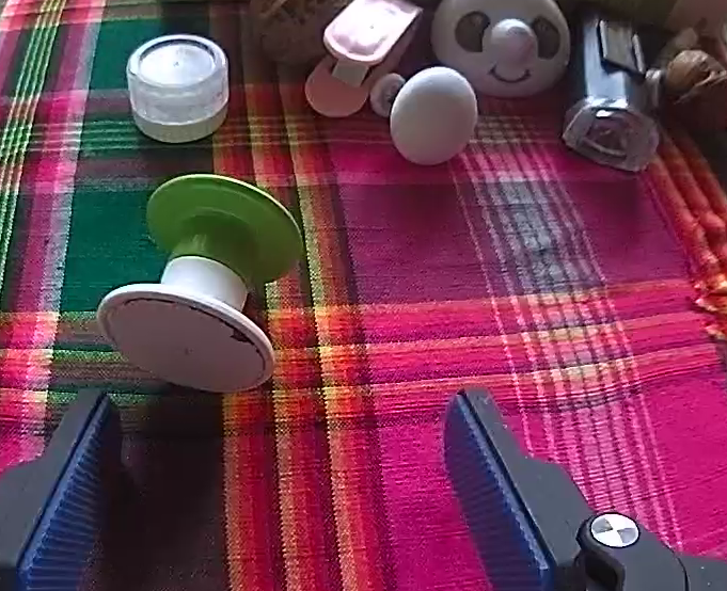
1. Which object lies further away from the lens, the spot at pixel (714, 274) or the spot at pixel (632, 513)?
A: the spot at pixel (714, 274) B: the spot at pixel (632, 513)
A: the spot at pixel (714, 274)
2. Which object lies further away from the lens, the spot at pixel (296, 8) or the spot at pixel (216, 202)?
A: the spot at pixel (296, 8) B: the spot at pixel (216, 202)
A: the spot at pixel (296, 8)
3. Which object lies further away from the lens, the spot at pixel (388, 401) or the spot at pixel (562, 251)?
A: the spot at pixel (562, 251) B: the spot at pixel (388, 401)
A: the spot at pixel (562, 251)
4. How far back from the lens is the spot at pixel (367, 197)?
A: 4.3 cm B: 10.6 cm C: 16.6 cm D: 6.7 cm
C: 16.6 cm
